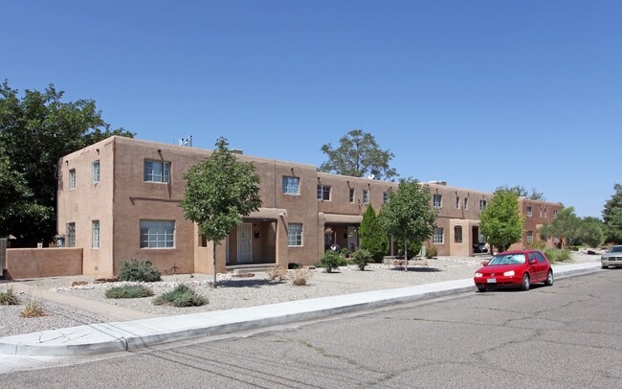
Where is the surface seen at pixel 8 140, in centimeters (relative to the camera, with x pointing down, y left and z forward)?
(-292, 1633, 2861)

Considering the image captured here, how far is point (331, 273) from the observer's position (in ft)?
83.4

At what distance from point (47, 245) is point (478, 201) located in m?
36.3

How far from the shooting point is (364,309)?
14.4 metres

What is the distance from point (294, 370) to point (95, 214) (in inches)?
743

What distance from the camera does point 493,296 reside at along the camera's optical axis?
667 inches

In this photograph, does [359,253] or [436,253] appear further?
[436,253]

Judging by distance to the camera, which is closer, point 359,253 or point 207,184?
point 207,184

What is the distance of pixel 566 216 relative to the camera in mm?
51906

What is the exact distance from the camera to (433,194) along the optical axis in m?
43.8

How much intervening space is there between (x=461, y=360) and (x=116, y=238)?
58.0ft

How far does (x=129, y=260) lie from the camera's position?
73.8 ft

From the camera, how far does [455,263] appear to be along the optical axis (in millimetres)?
34531

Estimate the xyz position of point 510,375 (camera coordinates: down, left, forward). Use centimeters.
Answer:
(242, -268, 712)

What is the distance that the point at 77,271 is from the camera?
2453cm

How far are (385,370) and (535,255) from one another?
14225mm

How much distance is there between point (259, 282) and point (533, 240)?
42.7 meters

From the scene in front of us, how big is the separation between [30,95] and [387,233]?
69.9ft

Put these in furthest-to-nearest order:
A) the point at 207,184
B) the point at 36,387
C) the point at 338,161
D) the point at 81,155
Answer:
the point at 338,161 → the point at 81,155 → the point at 207,184 → the point at 36,387

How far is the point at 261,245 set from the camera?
28.7 metres

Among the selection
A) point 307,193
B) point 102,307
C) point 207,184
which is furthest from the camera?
point 307,193

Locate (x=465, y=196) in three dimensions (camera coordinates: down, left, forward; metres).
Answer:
(0.21, -13.85, 47.53)

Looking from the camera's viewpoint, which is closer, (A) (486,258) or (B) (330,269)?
(B) (330,269)
